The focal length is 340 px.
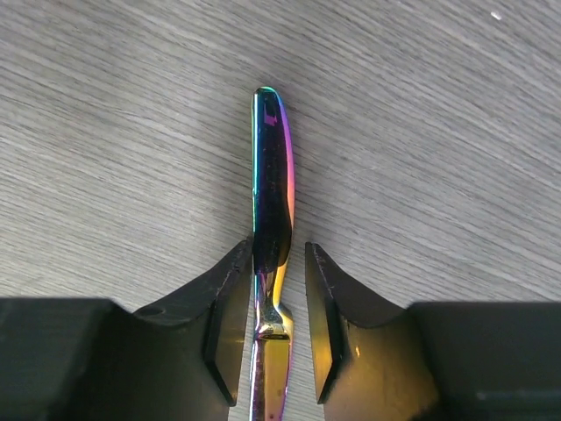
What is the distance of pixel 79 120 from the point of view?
13.2 centimetres

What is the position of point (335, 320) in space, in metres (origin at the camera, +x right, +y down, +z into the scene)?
(0.010, 0.021, 0.066)

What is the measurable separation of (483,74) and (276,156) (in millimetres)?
85

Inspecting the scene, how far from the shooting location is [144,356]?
44 millimetres

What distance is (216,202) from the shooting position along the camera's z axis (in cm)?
14.4

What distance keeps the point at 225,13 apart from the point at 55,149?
85mm

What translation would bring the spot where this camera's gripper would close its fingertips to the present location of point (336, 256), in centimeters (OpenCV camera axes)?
(2.7, 0.3, 0.5)

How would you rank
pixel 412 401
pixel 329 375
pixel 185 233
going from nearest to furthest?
1. pixel 412 401
2. pixel 329 375
3. pixel 185 233

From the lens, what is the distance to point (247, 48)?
0.407 ft

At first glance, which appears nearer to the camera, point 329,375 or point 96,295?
point 329,375

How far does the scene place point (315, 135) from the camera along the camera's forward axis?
0.136 metres

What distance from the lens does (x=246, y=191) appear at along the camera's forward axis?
0.143m

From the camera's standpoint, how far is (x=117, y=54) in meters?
0.124

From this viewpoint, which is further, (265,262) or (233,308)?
(265,262)

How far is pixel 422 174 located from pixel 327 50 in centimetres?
6.3

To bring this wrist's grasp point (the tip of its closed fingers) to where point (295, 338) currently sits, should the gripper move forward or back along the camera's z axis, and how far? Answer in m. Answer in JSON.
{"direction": "forward", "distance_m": 0.020}

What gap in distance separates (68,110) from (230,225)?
7.6cm

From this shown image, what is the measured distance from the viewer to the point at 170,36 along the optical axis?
12.2 centimetres

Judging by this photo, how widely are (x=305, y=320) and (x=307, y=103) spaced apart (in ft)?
0.329

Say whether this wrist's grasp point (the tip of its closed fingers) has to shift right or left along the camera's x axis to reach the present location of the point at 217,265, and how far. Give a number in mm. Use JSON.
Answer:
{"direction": "left", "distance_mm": 18}

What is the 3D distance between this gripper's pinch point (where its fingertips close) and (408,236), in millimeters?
59

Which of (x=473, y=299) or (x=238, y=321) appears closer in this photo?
(x=238, y=321)

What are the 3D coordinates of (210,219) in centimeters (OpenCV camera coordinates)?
(-3.0, 0.4, 14.7)

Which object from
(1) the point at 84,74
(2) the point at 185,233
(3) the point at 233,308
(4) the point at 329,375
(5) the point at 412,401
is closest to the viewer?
(5) the point at 412,401

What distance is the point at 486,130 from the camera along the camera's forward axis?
5.37 inches

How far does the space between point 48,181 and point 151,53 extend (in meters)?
0.068

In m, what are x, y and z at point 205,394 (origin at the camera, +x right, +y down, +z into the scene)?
(-0.016, 0.038, 0.071)
